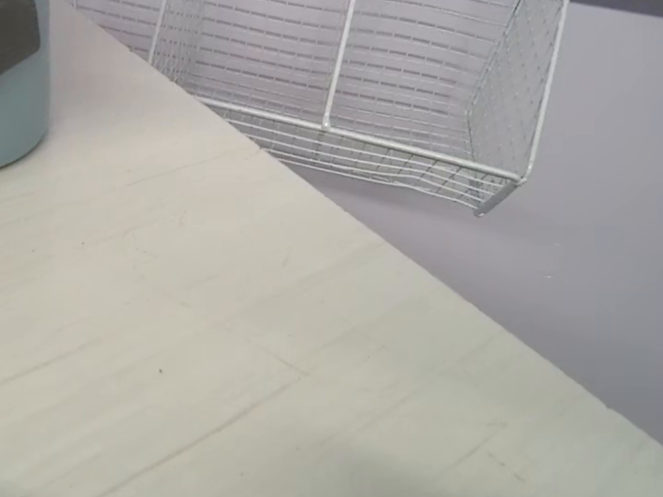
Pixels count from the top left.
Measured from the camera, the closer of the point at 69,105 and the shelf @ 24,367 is the shelf @ 24,367.
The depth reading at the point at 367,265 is 20.4 cm.
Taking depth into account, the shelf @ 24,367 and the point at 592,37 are 46.9 cm apart.
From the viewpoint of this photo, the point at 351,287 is 19.3 cm away.
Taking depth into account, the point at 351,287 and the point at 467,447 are 5.2 cm apart.
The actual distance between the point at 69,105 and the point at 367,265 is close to 13.2 cm.
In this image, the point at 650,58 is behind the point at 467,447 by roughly 35.0 cm.
